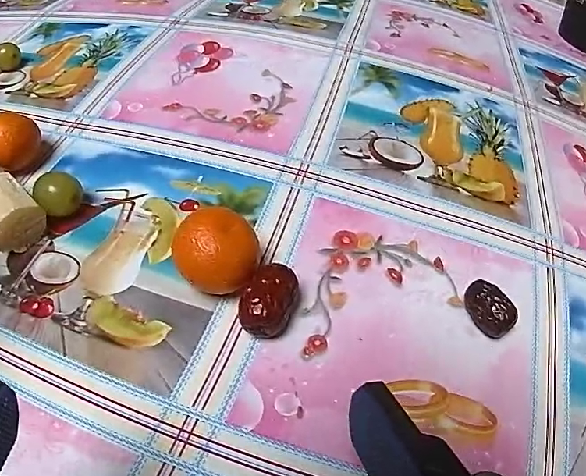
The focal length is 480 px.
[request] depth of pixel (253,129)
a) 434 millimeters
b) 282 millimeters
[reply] b
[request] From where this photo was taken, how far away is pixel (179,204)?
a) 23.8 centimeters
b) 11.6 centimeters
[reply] a
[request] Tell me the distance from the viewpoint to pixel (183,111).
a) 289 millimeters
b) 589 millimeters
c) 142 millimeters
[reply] a
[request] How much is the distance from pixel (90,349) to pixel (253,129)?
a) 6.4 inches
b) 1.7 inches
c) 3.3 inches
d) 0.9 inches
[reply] a
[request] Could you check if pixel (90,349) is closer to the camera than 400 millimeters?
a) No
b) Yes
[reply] b
